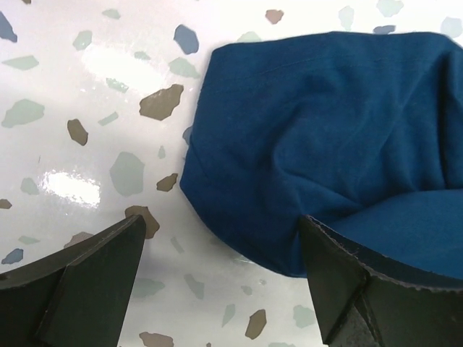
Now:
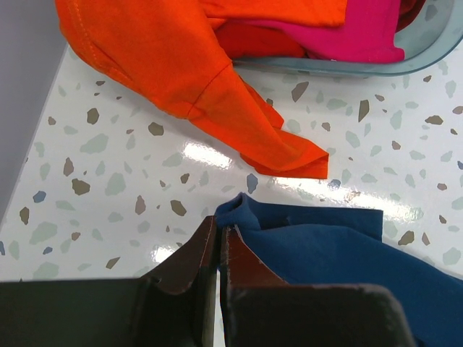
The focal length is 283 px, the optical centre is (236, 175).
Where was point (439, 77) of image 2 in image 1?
out of view
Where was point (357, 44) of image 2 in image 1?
out of view
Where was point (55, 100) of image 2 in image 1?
out of view
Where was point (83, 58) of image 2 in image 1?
out of view
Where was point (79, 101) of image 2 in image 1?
out of view
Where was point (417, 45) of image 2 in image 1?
out of view
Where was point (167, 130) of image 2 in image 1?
out of view
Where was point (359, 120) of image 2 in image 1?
out of view
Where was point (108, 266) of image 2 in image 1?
out of view
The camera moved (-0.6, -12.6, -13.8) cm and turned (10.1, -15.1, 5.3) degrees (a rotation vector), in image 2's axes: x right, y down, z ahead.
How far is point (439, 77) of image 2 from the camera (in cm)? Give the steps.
Same point in image 1: out of view, so can't triangulate
Estimated depth ~ 31.2 cm
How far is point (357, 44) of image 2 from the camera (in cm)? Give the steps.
Same point in image 1: out of view, so can't triangulate
Estimated depth ~ 25.8 cm
